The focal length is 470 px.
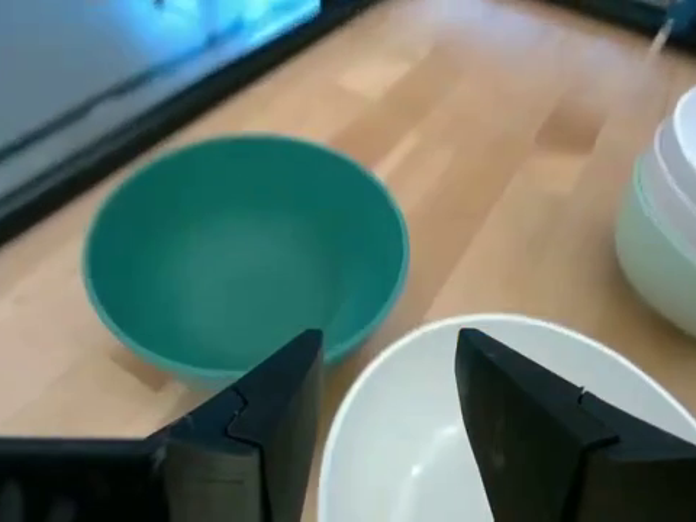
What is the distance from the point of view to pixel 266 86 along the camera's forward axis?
0.438m

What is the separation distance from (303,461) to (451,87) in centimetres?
45.5

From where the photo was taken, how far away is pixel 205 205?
27.3cm

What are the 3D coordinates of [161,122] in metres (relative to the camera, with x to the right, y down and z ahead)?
(-0.148, -0.110, 0.371)

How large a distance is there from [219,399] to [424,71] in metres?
0.480

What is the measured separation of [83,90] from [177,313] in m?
0.282

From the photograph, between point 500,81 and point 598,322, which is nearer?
point 598,322

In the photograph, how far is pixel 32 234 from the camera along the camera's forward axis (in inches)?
11.94

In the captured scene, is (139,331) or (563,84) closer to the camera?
(139,331)

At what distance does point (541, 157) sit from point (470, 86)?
116 mm

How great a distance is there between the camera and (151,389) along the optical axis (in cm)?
24.7

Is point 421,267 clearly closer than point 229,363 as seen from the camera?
No

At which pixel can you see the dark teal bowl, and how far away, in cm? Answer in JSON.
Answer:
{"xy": [244, 261], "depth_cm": 28.8}

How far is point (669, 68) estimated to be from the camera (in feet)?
1.818

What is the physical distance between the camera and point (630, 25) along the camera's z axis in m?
0.597

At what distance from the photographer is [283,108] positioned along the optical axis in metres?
0.420

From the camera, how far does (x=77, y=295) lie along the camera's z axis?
0.279 m

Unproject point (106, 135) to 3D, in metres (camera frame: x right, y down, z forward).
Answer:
(-0.183, -0.095, 0.353)
